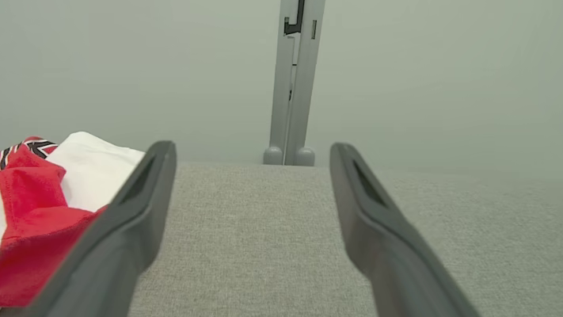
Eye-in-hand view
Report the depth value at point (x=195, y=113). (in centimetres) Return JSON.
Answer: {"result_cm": 75}
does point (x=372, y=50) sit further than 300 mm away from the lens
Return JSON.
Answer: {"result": true}
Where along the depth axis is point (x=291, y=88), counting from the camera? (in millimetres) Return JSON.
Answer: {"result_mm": 757}
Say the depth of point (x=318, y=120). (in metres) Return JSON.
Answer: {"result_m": 0.79}
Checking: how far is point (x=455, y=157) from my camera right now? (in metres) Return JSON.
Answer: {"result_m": 0.87}
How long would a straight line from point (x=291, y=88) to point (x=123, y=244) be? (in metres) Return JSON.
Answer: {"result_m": 0.70}
